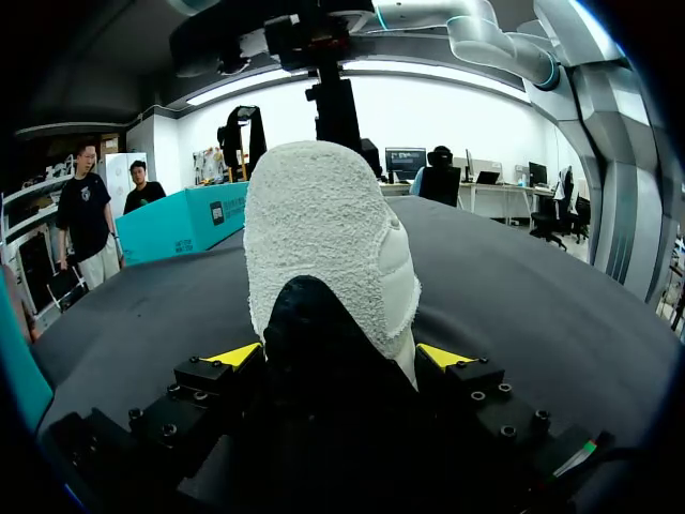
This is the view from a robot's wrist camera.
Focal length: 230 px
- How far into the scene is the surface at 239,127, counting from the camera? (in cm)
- The depth is 197.6 cm.
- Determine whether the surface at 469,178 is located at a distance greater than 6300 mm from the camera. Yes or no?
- No.
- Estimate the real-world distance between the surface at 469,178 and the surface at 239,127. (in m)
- Close to 3.119 m.
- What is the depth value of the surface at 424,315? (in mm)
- Its depth is about 163 mm.
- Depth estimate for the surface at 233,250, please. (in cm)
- 39.9 cm, roughly.
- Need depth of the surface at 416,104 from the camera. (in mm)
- Somewhere near 2632 mm.
